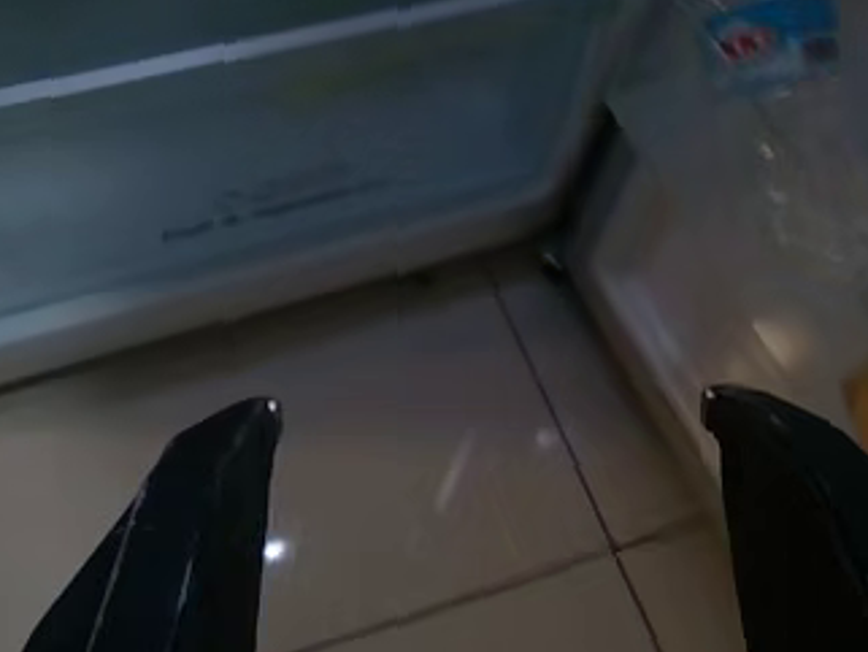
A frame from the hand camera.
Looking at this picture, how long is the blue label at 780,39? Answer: 48 mm
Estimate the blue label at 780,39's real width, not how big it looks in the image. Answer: 33 mm
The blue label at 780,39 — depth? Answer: 422 mm
